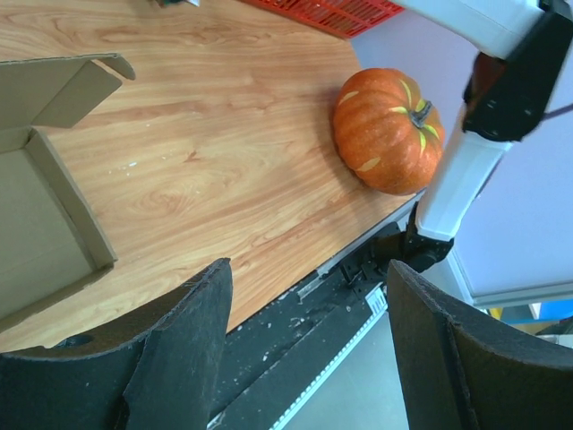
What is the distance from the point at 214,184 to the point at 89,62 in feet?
0.807

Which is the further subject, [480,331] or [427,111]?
[427,111]

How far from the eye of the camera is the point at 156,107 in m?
0.462

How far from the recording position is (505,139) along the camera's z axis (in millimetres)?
367

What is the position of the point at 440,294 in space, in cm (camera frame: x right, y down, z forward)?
(4.3, 2.2, 10.4)

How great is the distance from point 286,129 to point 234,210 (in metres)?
0.182

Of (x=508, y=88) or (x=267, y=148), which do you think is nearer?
(x=508, y=88)

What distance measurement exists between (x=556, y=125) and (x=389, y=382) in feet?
1.834

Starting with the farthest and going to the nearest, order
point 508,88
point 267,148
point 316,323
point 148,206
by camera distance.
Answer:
point 267,148 > point 316,323 > point 148,206 > point 508,88

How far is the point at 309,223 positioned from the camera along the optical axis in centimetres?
58.4

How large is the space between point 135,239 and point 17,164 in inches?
4.69

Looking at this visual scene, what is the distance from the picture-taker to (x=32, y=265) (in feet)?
1.111

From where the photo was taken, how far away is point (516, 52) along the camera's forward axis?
310 millimetres

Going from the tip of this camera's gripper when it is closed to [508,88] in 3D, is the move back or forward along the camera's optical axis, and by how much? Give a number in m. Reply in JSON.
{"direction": "forward", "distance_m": 0.181}

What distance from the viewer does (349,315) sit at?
57.7cm

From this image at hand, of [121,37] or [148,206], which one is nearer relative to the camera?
[148,206]

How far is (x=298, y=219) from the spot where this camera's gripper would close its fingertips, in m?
0.423

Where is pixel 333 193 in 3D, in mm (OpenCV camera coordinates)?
(79, -37, 646)

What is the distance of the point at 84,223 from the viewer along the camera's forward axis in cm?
36.1

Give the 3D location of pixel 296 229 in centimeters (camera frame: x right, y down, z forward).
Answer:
(1.6, 2.2, 56.5)

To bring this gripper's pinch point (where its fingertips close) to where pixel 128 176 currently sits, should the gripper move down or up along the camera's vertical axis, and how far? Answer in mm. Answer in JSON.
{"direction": "up", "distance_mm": 59}

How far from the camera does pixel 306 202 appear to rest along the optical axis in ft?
1.951

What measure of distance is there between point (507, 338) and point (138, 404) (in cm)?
7.1

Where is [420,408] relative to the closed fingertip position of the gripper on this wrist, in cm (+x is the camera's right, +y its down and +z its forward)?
(2.7, 3.2, -5.0)

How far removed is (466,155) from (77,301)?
0.415 metres

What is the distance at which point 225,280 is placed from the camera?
13.5 centimetres

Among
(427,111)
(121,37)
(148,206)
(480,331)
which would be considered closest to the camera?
(480,331)
